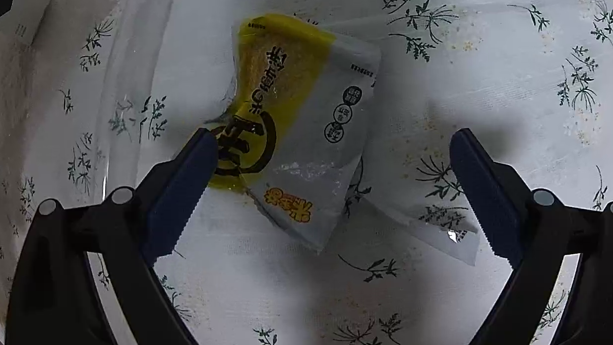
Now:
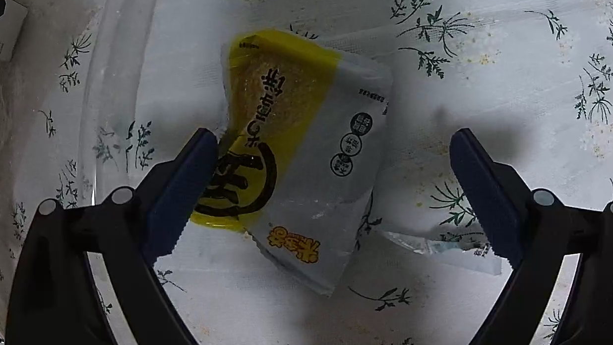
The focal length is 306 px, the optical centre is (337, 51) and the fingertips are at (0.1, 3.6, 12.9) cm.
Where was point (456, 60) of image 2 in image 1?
[441, 46]
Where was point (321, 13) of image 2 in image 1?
[321, 3]
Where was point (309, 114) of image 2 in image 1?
[307, 87]
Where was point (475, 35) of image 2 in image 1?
[459, 24]
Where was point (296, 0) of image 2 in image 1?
out of view
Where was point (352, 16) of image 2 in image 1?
[349, 6]
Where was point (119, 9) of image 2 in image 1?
out of view
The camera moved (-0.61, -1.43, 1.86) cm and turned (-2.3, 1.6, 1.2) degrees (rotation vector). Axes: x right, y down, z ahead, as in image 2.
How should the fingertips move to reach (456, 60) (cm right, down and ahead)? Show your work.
In image 1: (441, 46)
Lens distortion: small
Corrected for the turn = (441, 46) rotated by (2.3, -1.6, -1.2) degrees = (431, 32)
Disparity in y = 32 - 60 = -28 px
Pixels from centre = 32 - 51 = -19 px
Depth = (focal length · move down - pixels from centre · move ahead) / disparity = (306 · (-1.43) - (-19) · 1.86) / (-28) = (-437.58 - (-35.34)) / (-28) = -402.24 / (-28) = 14.4 cm
Right of the camera ≈ 5.9 cm
Down from the camera ≈ 0.5 cm
From the fingertips = (right, down, depth) - fingertips = (5.9, 0.5, 14.4) - (0.1, 3.6, 12.9) = (5.8, -3.1, 1.5) cm
Between the fingers? no
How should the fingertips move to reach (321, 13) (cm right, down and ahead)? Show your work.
In image 1: (321, 3)
Lens distortion: small
Corrected for the turn = (321, 3) rotated by (2.3, -1.6, -1.2) degrees = (311, -9)
Disparity in y = -9 - 13 = -22 px
Pixels from centre = -9 - 51 = -60 px
Depth = (focal length · move down - pixels from centre · move ahead) / disparity = (306 · (-1.43) - (-60) · 1.86) / (-22) = (-437.58 - (-111.6)) / (-22) = -325.98 / (-22) = 14.8 cm
Right of the camera = (x - centre x) · depth / focal length = (321 - 337) · 14.8 / 306 = -0.8 cm
Down from the camera = (y - centre y) · depth / focal length = (13 - 51) · 14.8 / 306 = -1.8 cm
From the fingertips = (right, down, depth) - fingertips = (-0.8, -1.8, 14.8) - (0.1, 3.6, 12.9) = (-0.9, -5.4, 1.9) cm
Between the fingers? no
